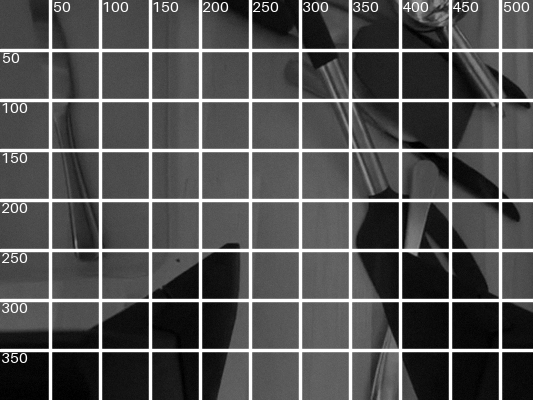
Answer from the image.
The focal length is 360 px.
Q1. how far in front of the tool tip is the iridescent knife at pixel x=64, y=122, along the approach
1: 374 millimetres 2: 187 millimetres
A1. 2

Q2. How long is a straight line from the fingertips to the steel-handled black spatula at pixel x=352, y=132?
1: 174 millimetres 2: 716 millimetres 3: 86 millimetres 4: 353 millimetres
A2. 1

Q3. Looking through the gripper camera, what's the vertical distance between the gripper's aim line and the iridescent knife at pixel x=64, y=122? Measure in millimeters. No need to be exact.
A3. up 12 millimetres

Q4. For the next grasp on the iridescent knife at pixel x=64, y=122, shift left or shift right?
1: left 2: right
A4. 1

